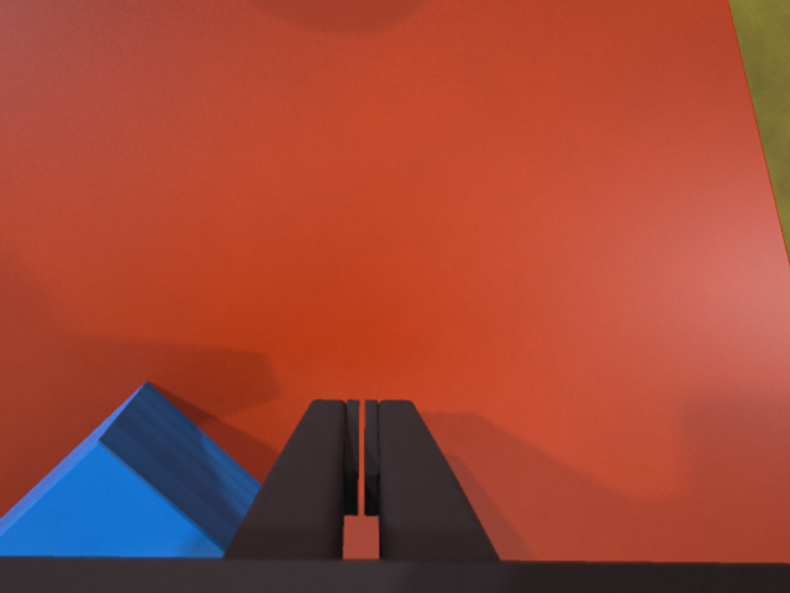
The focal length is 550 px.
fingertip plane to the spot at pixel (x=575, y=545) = 0.012 m
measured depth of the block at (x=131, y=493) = 0.086 m
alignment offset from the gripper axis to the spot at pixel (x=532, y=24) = right: 0.032 m, then up: 0.064 m
